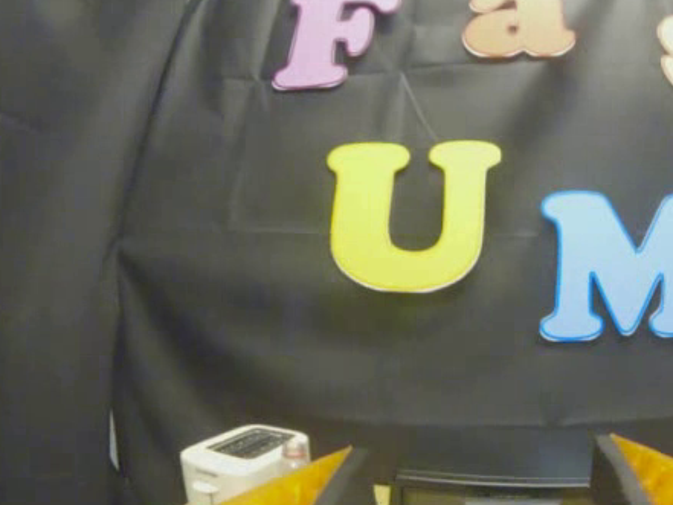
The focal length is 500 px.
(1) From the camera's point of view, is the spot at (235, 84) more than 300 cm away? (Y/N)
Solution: N
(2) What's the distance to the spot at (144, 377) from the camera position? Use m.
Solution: 1.039
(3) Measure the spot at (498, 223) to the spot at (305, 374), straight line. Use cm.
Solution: 50.8
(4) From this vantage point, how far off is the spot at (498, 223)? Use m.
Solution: 0.890
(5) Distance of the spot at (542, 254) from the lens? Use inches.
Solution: 33.5
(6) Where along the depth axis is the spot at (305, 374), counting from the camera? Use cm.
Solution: 95.1
